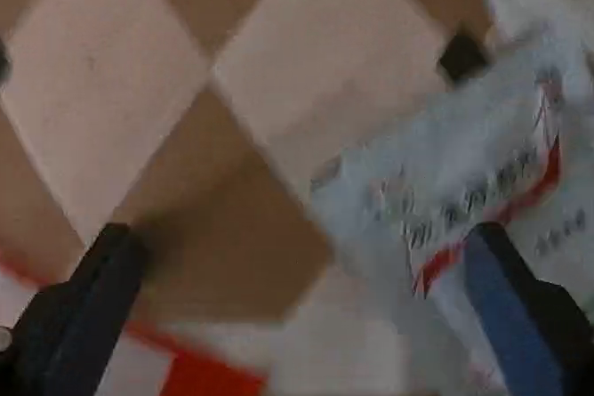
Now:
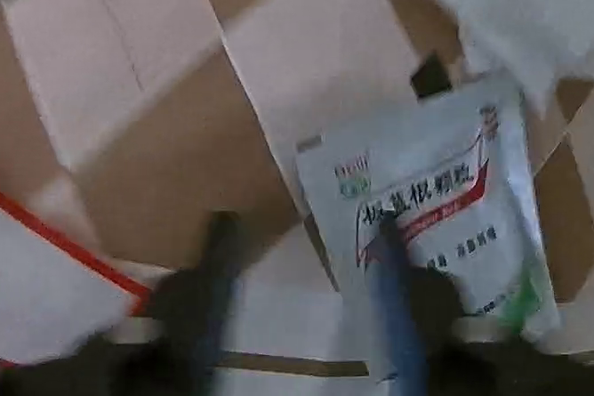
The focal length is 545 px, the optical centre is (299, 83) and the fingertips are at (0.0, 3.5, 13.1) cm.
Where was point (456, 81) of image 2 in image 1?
[493, 53]
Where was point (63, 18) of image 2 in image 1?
[54, 93]
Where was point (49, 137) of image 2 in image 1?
[64, 213]
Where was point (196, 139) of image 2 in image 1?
[207, 188]
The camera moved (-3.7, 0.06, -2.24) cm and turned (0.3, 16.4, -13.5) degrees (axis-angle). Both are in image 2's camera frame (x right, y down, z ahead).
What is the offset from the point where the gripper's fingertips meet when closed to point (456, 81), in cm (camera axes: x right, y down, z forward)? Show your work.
In image 1: (493, 53)
Lens distortion: small
Without the rotation = (493, 53) rotated by (-0.3, -16.4, 13.5) degrees = (332, 83)
Parallax in x = 332 − 456 = -124 px
Pixels from centre = 332 − 299 = 33 px
Depth = (focal length × move right − pixels from centre × move ahead) ÷ parallax = (545 × (-3.7) − 33 × (-2.24)) ÷ (-124) = (-2016.5 − (-73.92)) ÷ (-124) = -1942.58 ÷ (-124) = 15.7 cm
Right of the camera ≈ 4.7 cm
Down from the camera ≈ -0.1 cm
From the fingertips = (right, down, depth) − fingertips = (4.7, -0.1, 15.7) − (0.0, 3.5, 13.1) = (4.7, -3.6, 2.6) cm
If I closed now, would that point be between the fingertips? no
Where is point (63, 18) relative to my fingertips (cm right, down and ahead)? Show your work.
In image 1: (54, 93)
Lens distortion: noticeable, but triangulation still works here
Without the rotation = (54, 93) rotated by (-0.3, -16.4, 13.5) degrees = (-161, 8)
Parallax in x = -161 − 63 = -224 px
Pixels from centre = -161 − 299 = -460 px
Depth = (focal length × move right − pixels from centre × move ahead) ÷ parallax = (545 × (-3.7) − (-460) × (-2.24)) ÷ (-224) = (-2016.5 − 1030.4) ÷ (-224) = -3046.9 ÷ (-224) = 13.6 cm
Right of the camera ≈ -6.3 cm
Down from the camera ≈ -1.8 cm
From the fingertips = (right, down, depth) − fingertips = (-6.3, -1.8, 13.6) − (0.0, 3.5, 13.1) = (-6.3, -5.3, 0.5) cm
If I closed now, would that point be between the fingertips? no
